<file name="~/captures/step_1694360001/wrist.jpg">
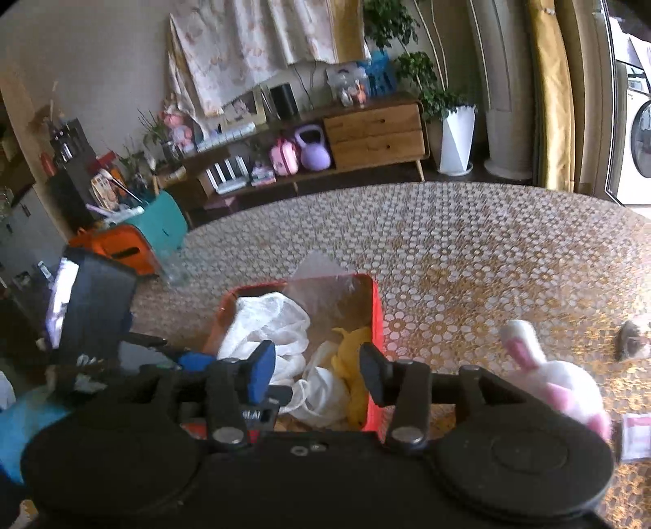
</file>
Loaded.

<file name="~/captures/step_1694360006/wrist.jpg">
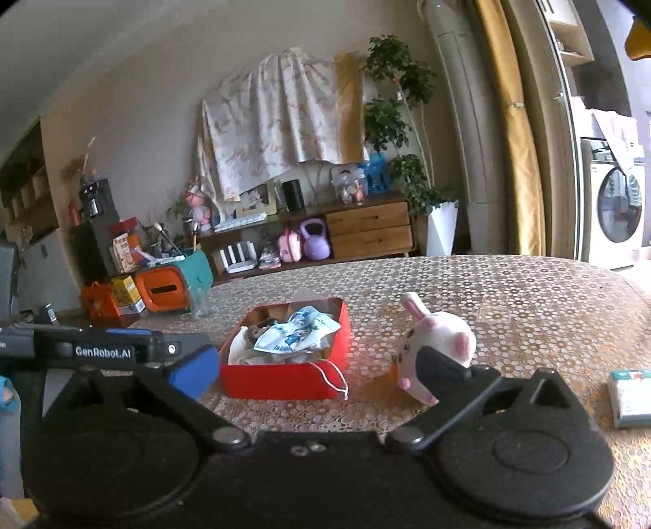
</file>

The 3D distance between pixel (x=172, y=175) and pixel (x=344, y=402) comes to 2389mm.
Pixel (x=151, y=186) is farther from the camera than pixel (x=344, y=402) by 1860mm.
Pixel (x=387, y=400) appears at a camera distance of 360mm.
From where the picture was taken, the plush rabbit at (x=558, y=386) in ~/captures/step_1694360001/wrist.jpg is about 130mm away.
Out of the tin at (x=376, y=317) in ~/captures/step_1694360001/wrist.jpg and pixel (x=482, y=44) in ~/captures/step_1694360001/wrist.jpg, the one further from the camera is pixel (x=482, y=44) in ~/captures/step_1694360001/wrist.jpg.
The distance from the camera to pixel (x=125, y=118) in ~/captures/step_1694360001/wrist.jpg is 1724mm.
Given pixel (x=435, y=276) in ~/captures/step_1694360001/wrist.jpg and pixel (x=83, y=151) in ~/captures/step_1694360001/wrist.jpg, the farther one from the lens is pixel (x=83, y=151) in ~/captures/step_1694360001/wrist.jpg.
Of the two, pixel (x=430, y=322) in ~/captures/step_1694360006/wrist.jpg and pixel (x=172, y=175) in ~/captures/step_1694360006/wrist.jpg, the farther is pixel (x=172, y=175) in ~/captures/step_1694360006/wrist.jpg.
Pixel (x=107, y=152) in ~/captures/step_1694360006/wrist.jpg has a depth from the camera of 2175mm.
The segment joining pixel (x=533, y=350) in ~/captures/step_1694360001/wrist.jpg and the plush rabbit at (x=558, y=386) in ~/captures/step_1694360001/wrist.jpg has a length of 32mm.
